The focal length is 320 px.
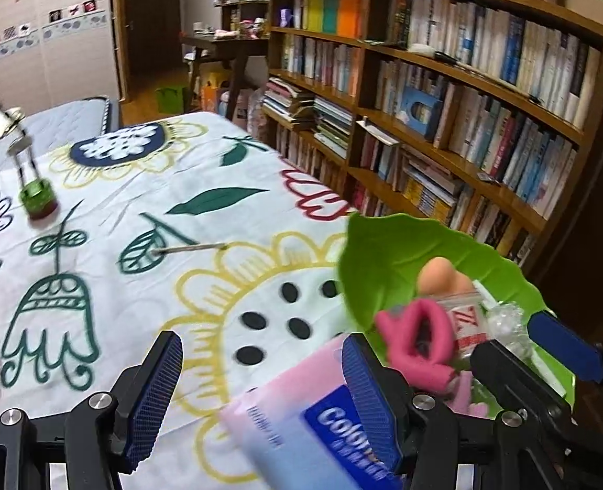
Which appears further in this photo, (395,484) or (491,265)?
(491,265)

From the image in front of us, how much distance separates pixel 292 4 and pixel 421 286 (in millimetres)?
1712

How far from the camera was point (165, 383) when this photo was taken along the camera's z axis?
92 millimetres

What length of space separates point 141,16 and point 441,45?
4.61m

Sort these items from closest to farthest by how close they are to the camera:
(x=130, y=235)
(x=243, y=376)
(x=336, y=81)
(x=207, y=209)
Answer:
(x=243, y=376)
(x=130, y=235)
(x=207, y=209)
(x=336, y=81)

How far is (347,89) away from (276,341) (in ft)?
4.12

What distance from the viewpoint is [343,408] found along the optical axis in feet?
0.47

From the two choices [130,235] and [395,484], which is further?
[130,235]

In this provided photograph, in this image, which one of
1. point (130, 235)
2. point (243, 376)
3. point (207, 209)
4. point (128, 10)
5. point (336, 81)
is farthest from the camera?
point (128, 10)

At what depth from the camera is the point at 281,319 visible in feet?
0.78

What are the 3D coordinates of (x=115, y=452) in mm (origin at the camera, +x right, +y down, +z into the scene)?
(-42, 49, 55)

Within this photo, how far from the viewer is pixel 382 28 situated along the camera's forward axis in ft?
2.98

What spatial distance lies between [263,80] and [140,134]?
69.97 inches

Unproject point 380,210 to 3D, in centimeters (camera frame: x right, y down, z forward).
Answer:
(31.0, -13.2, 123.3)

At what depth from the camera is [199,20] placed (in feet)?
10.79

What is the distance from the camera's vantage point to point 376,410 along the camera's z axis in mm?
82

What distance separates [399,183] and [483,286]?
3.016ft

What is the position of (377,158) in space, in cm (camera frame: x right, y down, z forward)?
(29.7, -33.2, 119.1)

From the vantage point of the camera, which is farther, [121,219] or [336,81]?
[336,81]

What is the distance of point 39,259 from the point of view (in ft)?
0.78

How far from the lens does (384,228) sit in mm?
276

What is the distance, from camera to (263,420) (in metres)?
0.14

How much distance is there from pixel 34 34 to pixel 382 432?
3845 mm
